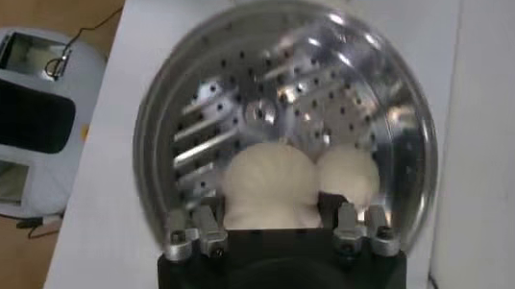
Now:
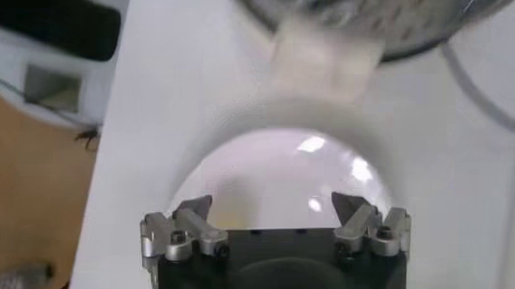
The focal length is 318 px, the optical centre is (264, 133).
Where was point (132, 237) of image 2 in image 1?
out of view
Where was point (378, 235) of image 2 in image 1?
on the gripper
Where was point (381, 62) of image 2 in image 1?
hidden
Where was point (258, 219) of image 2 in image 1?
out of view
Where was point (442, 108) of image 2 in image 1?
hidden
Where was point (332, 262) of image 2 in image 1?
on the gripper
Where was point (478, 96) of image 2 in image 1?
hidden
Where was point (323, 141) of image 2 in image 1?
out of view
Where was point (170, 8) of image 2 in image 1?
[117, 174]
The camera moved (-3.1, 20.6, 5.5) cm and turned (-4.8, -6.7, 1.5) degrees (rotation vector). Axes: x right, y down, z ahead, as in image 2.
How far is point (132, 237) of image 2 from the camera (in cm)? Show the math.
Match in image 1: out of view, so can't triangulate
Depth by eye ≈ 43.4 cm
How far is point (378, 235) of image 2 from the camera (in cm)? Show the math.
Match in image 1: it moves with the camera, so can't triangulate
Depth by eye ≈ 15.8 cm
